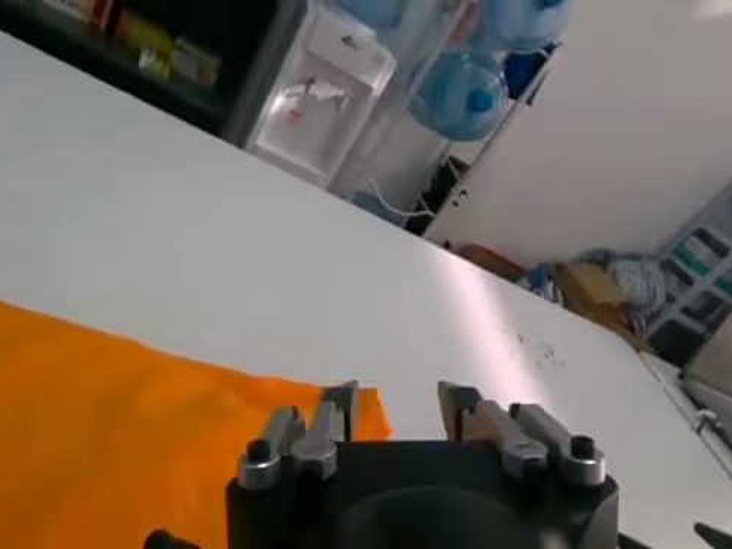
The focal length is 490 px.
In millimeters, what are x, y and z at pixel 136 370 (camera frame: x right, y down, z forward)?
(-130, 54, 280)

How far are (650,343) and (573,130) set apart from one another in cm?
119.7

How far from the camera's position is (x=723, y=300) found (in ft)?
7.769

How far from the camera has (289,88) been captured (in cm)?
144.0

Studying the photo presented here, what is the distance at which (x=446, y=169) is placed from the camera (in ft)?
6.254

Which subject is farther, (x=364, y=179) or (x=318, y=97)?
(x=364, y=179)

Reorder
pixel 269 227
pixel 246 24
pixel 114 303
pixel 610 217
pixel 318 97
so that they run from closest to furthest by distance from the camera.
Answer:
pixel 114 303 → pixel 269 227 → pixel 318 97 → pixel 246 24 → pixel 610 217

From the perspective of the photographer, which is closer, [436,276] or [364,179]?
[436,276]

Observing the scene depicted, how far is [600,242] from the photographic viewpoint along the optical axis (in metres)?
2.348

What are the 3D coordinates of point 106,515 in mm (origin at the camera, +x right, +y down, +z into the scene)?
(-117, 108, 221)

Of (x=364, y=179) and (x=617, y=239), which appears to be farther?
(x=617, y=239)

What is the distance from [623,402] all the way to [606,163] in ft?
5.681

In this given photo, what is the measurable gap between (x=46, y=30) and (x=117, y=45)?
0.177 m

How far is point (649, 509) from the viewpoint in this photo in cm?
47.9

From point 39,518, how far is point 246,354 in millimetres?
160

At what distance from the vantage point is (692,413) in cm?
75.0

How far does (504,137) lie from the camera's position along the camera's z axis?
1.976m

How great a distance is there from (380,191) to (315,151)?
50.4 cm

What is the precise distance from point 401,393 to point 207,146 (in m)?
0.350

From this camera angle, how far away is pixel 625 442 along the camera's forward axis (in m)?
0.564

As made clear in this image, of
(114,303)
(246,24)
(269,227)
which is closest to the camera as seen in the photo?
(114,303)

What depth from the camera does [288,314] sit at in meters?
0.410

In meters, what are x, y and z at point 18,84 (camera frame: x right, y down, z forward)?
(-0.314, -0.172, 0.451)
